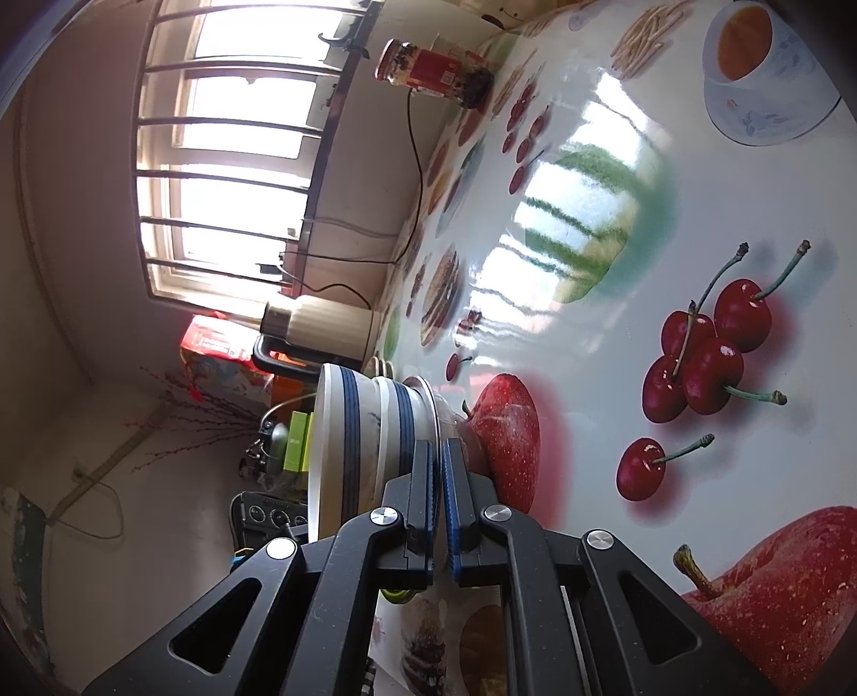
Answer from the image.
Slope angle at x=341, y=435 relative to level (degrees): 77 deg
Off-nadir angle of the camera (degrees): 73 deg
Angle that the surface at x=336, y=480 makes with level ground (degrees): 70 deg
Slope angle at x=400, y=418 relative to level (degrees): 75 deg
